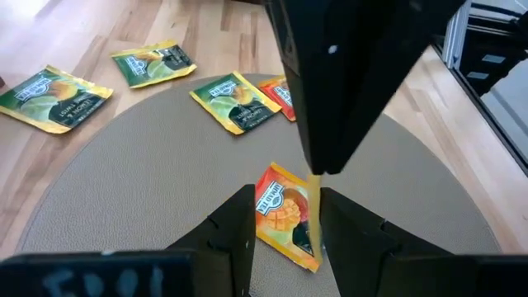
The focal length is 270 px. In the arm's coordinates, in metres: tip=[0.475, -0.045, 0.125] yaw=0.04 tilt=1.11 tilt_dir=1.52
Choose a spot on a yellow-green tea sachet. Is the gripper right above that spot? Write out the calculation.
Yellow-green tea sachet: at (239, 106)
Going straight down, the gripper lands at: (290, 197)
Offset right in the picture ~ -0.023 m
Offset up in the picture ~ 0.166 m
Picture right, in the arm's axes = (cos(yaw), sin(yaw)) = (cos(0.04), sin(0.04)) = (0.999, 0.040)
Picture up, in the arm's axes = (-sin(yaw), cos(yaw)) = (-0.040, 0.999)
Move = offset right * picture right + offset up * picture up = -0.023 * (0.999, 0.040) + 0.166 * (-0.040, 0.999) = (-0.030, 0.165) m
New position = tip + move = (0.475, -0.045) + (-0.030, 0.165) = (0.445, 0.120) m
Length of the move = sqrt((-0.030)**2 + 0.165**2) = 0.168 m
Lined up (within 0.02 m)? 0.168 >= 0.02, so no
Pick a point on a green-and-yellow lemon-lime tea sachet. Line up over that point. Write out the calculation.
Green-and-yellow lemon-lime tea sachet: at (54, 100)
Going straight down, the gripper lands at: (290, 197)
Offset right in the picture ~ -0.194 m
Offset up in the picture ~ 0.141 m
Picture right, in the arm's axes = (cos(yaw), sin(yaw)) = (cos(0.04), sin(0.04)) = (0.999, 0.040)
Picture up, in the arm's axes = (-sin(yaw), cos(yaw)) = (-0.040, 0.999)
Move = offset right * picture right + offset up * picture up = -0.194 * (0.999, 0.040) + 0.141 * (-0.040, 0.999) = (-0.199, 0.133) m
New position = tip + move = (0.475, -0.045) + (-0.199, 0.133) = (0.276, 0.088) m
Length of the move = sqrt((-0.199)**2 + 0.133**2) = 0.239 m
Lined up before moving (within 0.02 m)? 0.239 >= 0.02, so no
